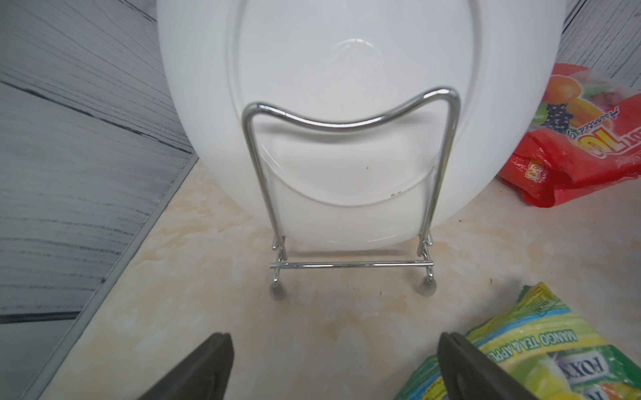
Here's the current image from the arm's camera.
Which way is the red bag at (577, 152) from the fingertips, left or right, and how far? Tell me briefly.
19.6 centimeters right, more or less.

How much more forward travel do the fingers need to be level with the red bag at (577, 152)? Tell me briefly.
Roughly 11.3 centimeters.

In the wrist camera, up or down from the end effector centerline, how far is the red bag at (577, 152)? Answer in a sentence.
Nudge it 4.8 centimeters up.

